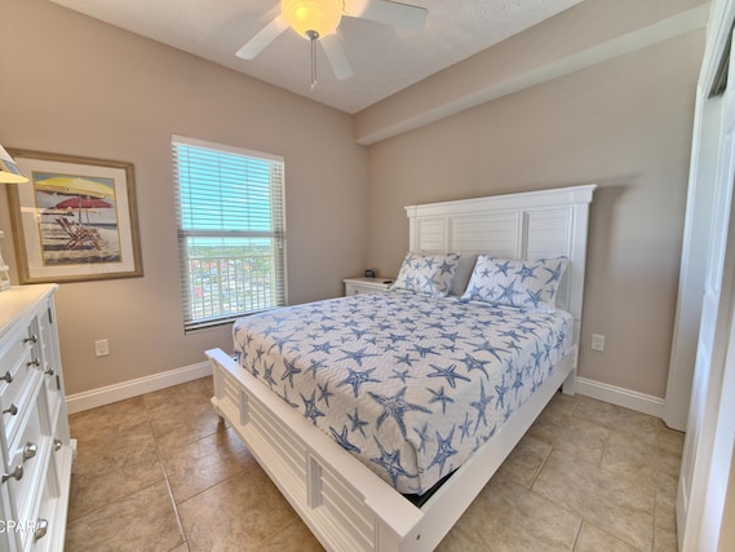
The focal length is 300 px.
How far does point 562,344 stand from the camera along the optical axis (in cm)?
210

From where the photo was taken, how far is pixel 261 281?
311 cm

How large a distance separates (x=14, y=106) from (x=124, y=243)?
100cm

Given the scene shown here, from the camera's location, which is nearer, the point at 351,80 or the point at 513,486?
the point at 513,486

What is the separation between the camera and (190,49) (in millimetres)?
2419

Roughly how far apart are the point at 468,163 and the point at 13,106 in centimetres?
345

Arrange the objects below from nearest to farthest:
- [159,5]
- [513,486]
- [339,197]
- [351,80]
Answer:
1. [513,486]
2. [159,5]
3. [351,80]
4. [339,197]

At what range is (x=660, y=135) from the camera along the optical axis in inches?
81.8

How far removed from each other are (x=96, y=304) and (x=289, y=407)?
1.87 meters

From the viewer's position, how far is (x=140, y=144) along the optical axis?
230 cm

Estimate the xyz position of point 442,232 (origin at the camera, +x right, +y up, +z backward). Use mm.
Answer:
(767, 454, -3179)

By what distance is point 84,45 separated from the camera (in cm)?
204

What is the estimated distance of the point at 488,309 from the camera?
87.2 inches

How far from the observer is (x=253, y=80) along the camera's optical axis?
2.83m

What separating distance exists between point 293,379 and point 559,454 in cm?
160

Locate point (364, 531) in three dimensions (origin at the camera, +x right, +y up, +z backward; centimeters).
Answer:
(-1, -87, -103)

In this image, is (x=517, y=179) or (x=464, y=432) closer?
(x=464, y=432)

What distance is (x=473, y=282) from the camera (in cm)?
252

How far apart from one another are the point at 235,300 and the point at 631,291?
326cm

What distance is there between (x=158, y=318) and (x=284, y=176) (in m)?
1.77

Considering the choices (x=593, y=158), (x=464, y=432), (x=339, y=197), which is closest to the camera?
(x=464, y=432)

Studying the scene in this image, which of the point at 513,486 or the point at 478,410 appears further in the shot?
the point at 513,486

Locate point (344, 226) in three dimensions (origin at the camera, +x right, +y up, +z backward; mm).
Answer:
(-299, 608, -3757)
